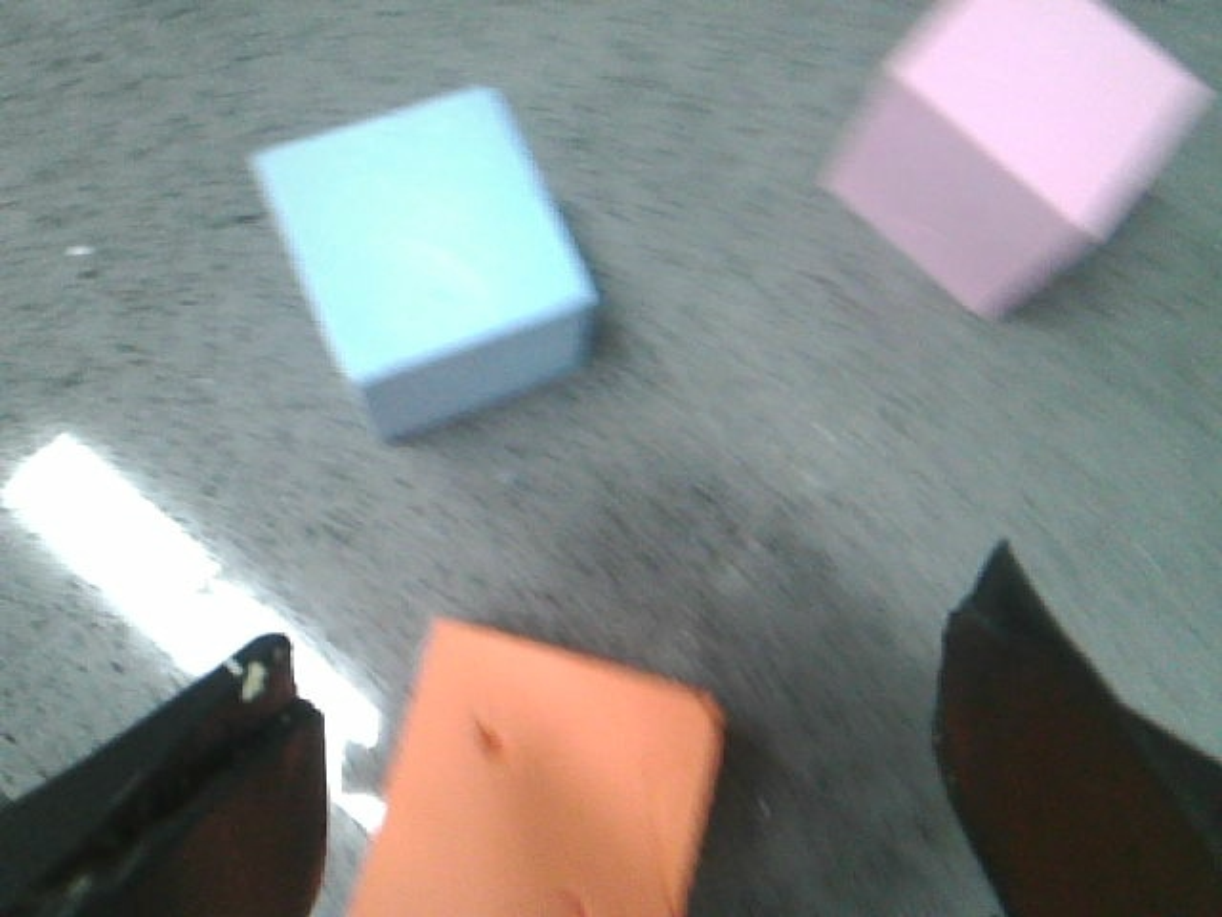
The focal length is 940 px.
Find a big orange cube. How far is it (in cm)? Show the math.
Position in the image: (548, 788)
Edge pixels: (394, 765), (697, 850)
Apparent size = √((697 − 394)² + (850 − 765)²) = 315 px
Physical size ≈ 6.5 cm
Depth = focal length × physical size ÷ apparent size = 940 × 6.5 ÷ 315 = 19.4 cm
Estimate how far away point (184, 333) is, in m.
0.262
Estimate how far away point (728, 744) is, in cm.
25.7
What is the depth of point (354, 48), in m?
0.293
